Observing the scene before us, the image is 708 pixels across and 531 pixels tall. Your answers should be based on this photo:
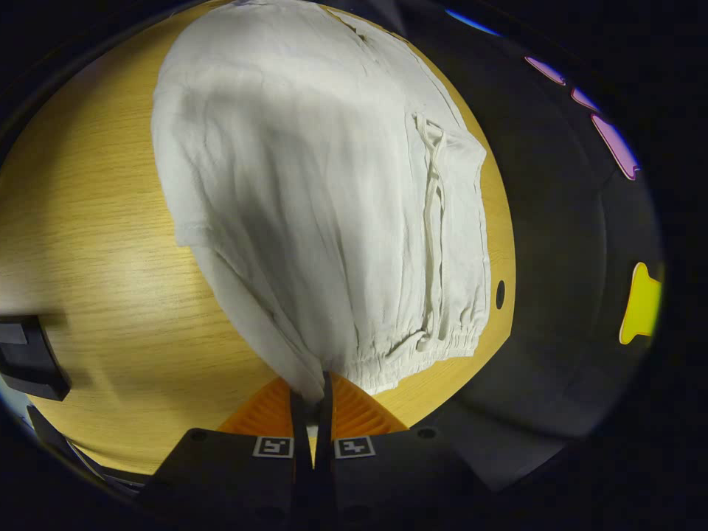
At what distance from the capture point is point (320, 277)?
0.430 feet

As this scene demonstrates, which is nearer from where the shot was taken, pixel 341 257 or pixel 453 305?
pixel 341 257

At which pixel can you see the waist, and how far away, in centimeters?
[405, 361], 17.8 centimeters

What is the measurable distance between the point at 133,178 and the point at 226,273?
0.272 ft

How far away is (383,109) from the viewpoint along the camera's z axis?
0.174 metres

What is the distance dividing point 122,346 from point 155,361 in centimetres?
2.1

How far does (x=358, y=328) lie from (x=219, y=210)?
0.115 metres

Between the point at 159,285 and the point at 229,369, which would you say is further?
the point at 229,369

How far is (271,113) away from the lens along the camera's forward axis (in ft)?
0.370

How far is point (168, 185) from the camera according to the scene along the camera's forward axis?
0.267 ft

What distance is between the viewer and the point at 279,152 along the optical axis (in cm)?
11.8

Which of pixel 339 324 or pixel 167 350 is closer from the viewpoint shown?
pixel 167 350

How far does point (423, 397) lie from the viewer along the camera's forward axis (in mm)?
234

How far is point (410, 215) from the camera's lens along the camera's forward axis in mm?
180

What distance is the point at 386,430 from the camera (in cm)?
6.7

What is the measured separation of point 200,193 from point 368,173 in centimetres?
11.1

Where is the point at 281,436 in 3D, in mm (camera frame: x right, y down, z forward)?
(-22, 68, 59)

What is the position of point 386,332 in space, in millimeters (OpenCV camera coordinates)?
(25, 54, 164)
